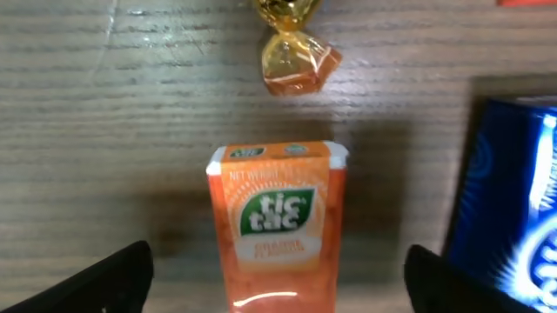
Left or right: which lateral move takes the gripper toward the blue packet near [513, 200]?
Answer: Right.
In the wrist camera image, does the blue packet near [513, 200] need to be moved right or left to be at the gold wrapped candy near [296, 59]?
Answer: Left.
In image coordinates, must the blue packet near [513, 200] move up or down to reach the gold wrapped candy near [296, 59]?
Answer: Up.
